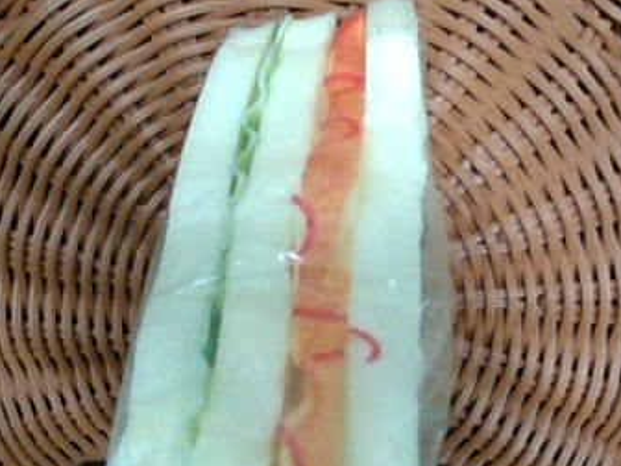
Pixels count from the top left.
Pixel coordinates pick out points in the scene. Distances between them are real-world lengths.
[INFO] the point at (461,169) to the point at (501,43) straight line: 3 centimeters
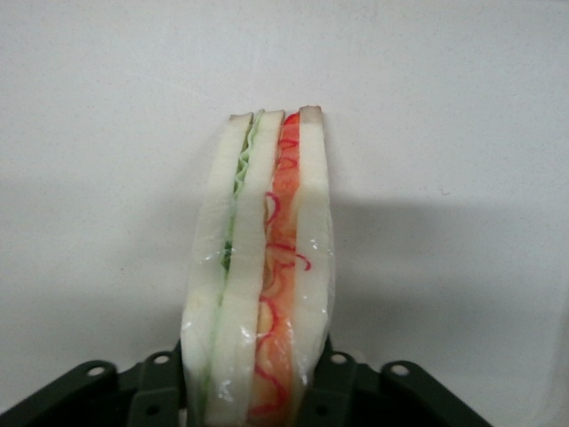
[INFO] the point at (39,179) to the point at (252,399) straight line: 16 centimeters
